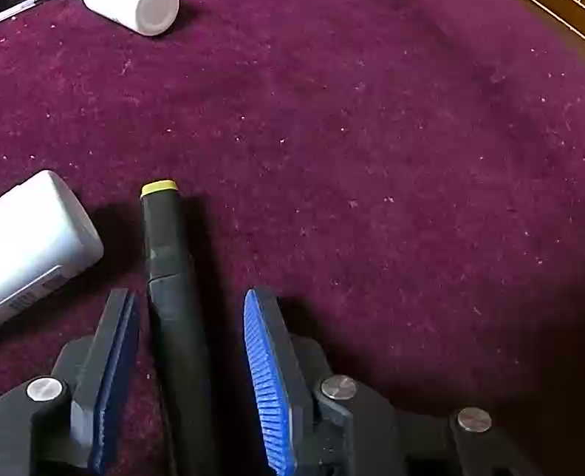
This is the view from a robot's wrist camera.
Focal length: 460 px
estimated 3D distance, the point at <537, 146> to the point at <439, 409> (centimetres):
10
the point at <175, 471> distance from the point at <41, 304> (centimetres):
7
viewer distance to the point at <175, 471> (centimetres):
10
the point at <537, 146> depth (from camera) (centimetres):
15
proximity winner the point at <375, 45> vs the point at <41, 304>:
point at <41, 304>
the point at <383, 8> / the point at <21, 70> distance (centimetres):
20
